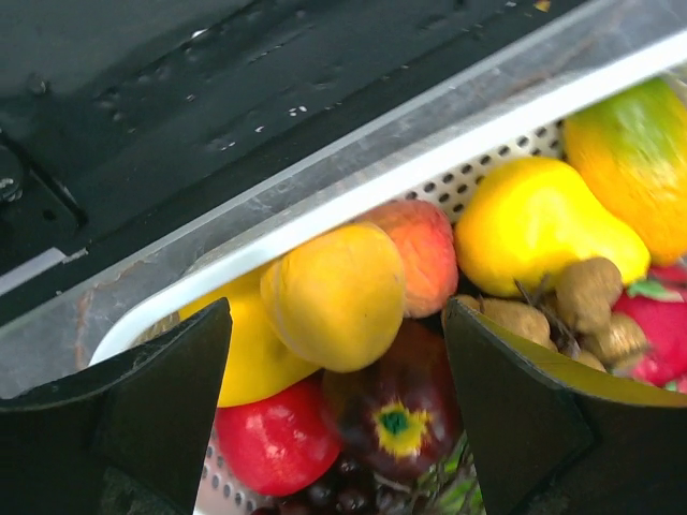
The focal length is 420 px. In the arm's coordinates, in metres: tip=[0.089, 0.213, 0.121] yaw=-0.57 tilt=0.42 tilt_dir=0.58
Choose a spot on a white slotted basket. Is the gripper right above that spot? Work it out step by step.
White slotted basket: pixel (222, 496)
Spot straight below the gripper: (334, 311)
Error right in the picture ≈ -0.061 m
Error up in the picture ≈ -0.149 m
Picture right, in the arm's axes = (cos(yaw), sin(yaw)) = (cos(-0.57), sin(-0.57)) = (0.842, -0.540)
Picture up, in the arm's axes = (-sin(yaw), cos(yaw)) = (0.540, 0.842)
Move = error right * picture right + error up * picture up = -0.061 * (0.842, -0.540) + (-0.149) * (0.540, 0.842) = (-0.132, -0.093) m
Target = tip + move = (0.089, 0.213) + (-0.132, -0.093) = (-0.043, 0.120) m
Distance to move = sqrt((-0.132)^2 + (-0.093)^2) = 0.161 m
Lined up (within 0.02 m)? 0.161 >= 0.02, so no
